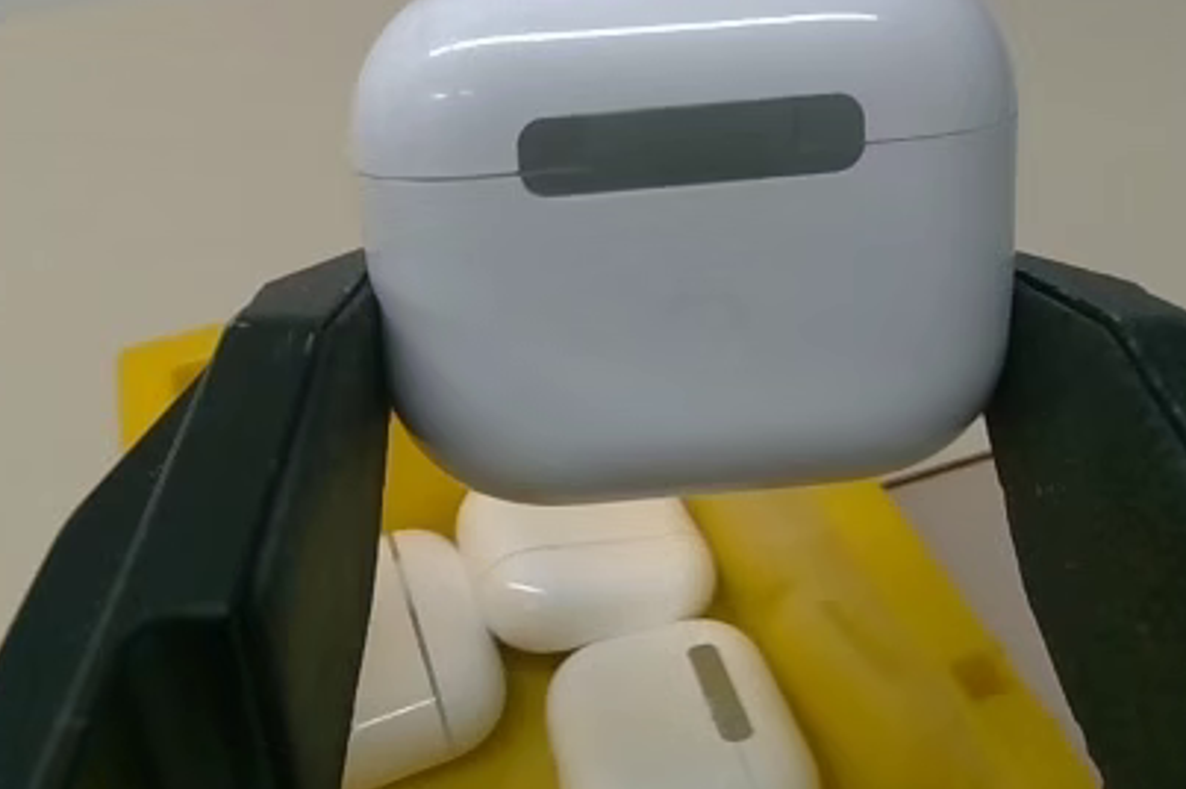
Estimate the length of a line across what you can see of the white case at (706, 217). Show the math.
True span ≈ 4.7 cm
Edge pixels: (368, 247), (1010, 191)
Span in the image = √((1010 − 368)² + (247 − 191)²) = 644 px
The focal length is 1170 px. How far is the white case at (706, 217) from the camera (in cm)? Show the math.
Distance = focal length × true span ÷ span in the image = 1170 × 4.7 ÷ 644 = 8.5 cm
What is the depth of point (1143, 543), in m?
0.07
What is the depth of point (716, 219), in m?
0.08
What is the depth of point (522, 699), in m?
0.23
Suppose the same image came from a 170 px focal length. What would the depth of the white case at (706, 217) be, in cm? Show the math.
Distance = focal length × true span ÷ span in the image = 170 × 4.7 ÷ 644 = 1.2 cm
